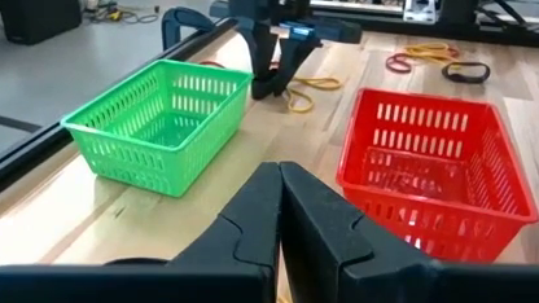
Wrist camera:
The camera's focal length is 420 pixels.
Which direction, right or left, gets the green basket at [156, 126] over to the red basket at [429, 176]?
(a) right
(b) left
Answer: a
The green basket at [156, 126] remains still. In the picture, must the red basket at [429, 176] travel down or up to get to it?
(a) down
(b) up
Answer: b
Check this for me: is the green basket at [156, 126] wider than 12 centimetres?
(a) Yes
(b) No
Answer: a
